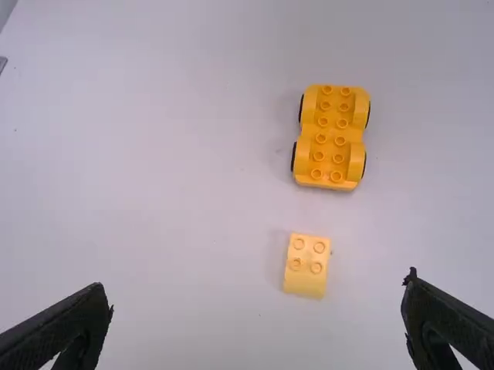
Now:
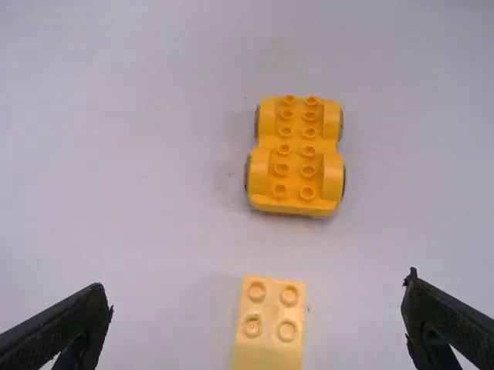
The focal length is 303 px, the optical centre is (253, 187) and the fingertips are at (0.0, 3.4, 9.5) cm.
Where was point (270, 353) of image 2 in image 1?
[306, 280]
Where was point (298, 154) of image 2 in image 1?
[331, 143]
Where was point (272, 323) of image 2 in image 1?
[308, 263]
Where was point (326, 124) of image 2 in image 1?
[355, 116]
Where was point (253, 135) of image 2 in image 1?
[297, 119]
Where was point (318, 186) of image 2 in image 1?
[344, 171]
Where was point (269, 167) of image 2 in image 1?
[310, 154]
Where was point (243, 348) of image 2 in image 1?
[289, 276]
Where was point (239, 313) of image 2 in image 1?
[287, 256]
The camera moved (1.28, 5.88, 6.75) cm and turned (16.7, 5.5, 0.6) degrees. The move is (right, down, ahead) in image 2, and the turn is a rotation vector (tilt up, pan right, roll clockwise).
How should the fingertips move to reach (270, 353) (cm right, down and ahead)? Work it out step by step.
Same point in image 1: (306, 280)
Lens distortion: small
Corrected for the turn = (306, 280) rotated by (-16.7, -5.5, -0.6) degrees = (283, 387)
Shift in y = 387 - 353 = 34 px
Pixels from centre = 387 - 187 = 200 px
Depth = (focal length * move down - pixels from centre * move ahead) / shift = (303 * 5.88 - 200 * 6.75) / 34 = (1781.64 - 1350) / 34 = 431.64 / 34 = 12.7 cm
Right of the camera = (x - centre x) * depth / focal length = (270 - 253) * 12.7 / 303 = 0.7 cm
Down from the camera = (y - centre y) * depth / focal length = (353 - 187) * 12.7 / 303 = 7.0 cm
Offset = (right, down, depth) - fingertips = (0.7, 7.0, 12.7) - (0.0, 3.4, 9.5) = (0.7, 3.6, 3.2) cm
Would closing now pinch that exact spot? no
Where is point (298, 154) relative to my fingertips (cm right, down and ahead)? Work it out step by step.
Same point in image 1: (331, 143)
Lens distortion: small
Corrected for the turn = (331, 143) rotated by (-16.7, -5.5, -0.6) degrees = (300, 231)
Shift in y = 231 - 154 = 77 px
Pixels from centre = 231 - 187 = 44 px
Depth = (focal length * move down - pixels from centre * move ahead) / shift = (303 * 5.88 - 44 * 6.75) / 77 = (1781.64 - 297) / 77 = 1484.64 / 77 = 19.3 cm
Right of the camera = (x - centre x) * depth / focal length = (298 - 253) * 19.3 / 303 = 2.9 cm
Down from the camera = (y - centre y) * depth / focal length = (154 - 187) * 19.3 / 303 = -2.1 cm
Offset = (right, down, depth) - fingertips = (2.9, -2.1, 19.3) - (0.0, 3.4, 9.5) = (2.9, -5.5, 9.8) cm
Would closing now pinch that exact spot? no
